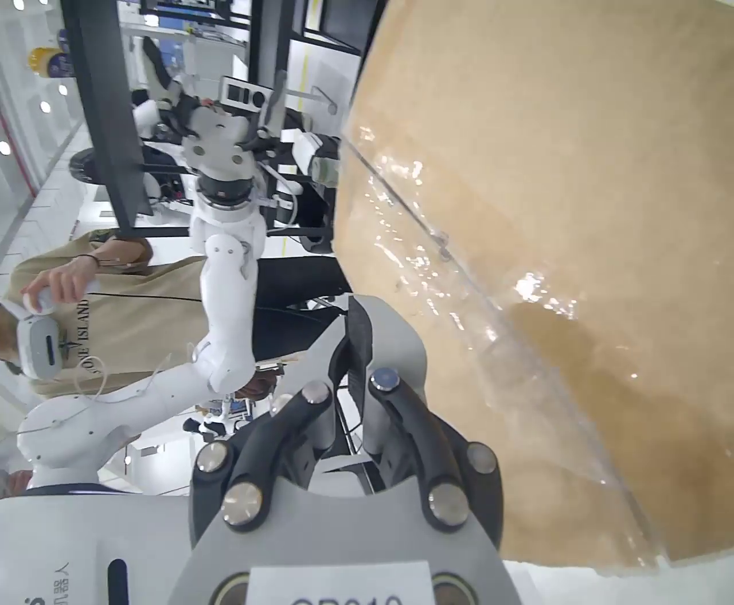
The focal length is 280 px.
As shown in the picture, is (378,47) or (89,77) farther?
(89,77)

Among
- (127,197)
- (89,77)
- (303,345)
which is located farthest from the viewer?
(303,345)

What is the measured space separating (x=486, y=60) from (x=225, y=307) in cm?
46.7

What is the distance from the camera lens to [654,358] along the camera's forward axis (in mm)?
84

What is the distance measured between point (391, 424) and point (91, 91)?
2.334 ft

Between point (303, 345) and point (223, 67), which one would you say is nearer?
point (303, 345)

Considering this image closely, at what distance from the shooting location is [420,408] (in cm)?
7.6

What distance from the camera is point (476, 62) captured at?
0.432 ft

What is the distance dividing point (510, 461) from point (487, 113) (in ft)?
0.587

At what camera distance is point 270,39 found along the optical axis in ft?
1.715

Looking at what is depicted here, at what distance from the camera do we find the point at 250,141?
0.897 ft

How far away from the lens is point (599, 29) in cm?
8.4

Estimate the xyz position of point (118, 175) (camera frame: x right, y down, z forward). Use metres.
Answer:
(-0.508, -0.270, 0.552)

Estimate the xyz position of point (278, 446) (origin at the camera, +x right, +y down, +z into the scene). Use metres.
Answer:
(-0.019, 0.035, 0.067)

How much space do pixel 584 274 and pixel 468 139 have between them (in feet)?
0.297

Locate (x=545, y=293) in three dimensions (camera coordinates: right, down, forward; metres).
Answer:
(0.080, -0.004, 0.115)

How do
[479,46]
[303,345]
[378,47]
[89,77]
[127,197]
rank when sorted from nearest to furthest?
1. [479,46]
2. [378,47]
3. [89,77]
4. [127,197]
5. [303,345]

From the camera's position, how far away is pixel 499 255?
0.133 meters

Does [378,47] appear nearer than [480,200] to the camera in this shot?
No

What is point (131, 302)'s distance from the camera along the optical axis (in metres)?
0.669

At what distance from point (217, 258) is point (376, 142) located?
0.310 m

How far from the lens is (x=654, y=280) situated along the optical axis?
0.083 meters

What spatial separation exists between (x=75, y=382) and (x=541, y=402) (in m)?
0.945
